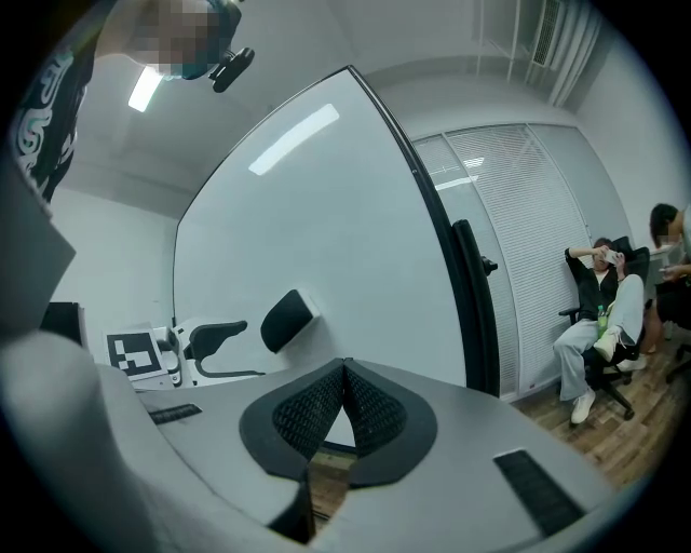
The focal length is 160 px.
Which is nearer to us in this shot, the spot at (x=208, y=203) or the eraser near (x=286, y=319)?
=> The eraser near (x=286, y=319).
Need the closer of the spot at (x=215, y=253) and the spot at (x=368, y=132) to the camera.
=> The spot at (x=368, y=132).
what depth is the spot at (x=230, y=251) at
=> ~0.355 m.
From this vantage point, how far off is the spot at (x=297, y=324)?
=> ~0.217 m.
